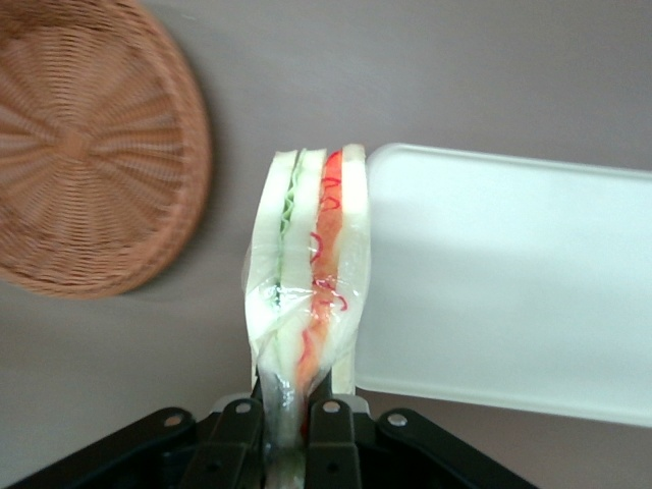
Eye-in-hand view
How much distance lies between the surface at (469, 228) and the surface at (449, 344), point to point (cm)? 12.9 cm
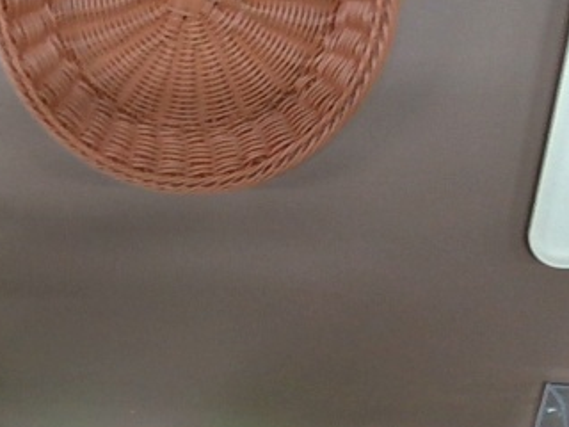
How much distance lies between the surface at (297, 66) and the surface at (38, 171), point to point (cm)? 24.0 cm
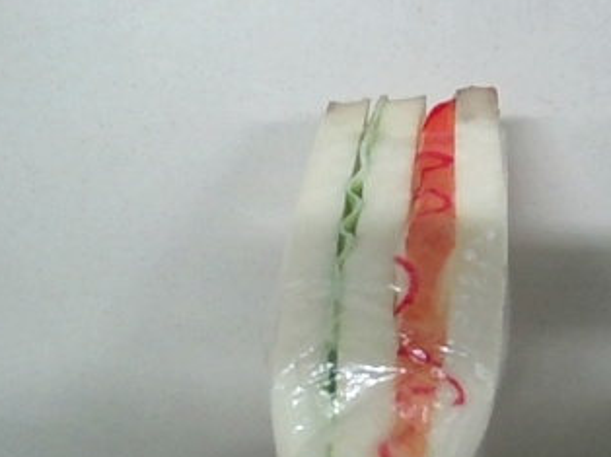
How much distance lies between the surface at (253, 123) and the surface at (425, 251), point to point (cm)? 9.6 cm
